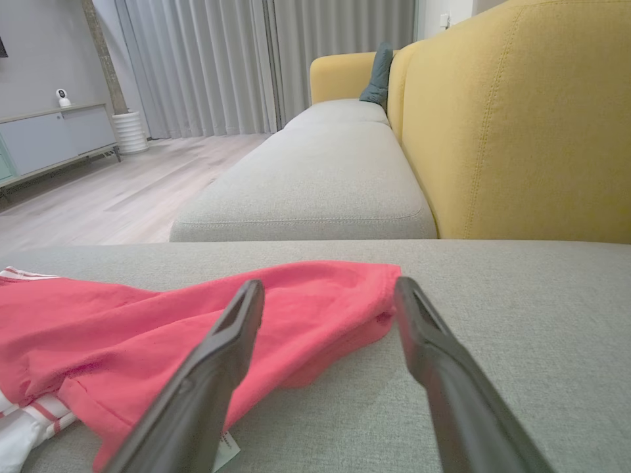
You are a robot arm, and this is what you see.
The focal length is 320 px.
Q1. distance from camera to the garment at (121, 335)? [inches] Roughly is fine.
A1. 9 inches

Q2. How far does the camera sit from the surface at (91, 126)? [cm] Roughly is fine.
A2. 270 centimetres

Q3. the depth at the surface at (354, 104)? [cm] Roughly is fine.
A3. 231 centimetres

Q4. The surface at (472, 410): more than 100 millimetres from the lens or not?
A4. no

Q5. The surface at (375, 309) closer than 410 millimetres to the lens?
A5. yes

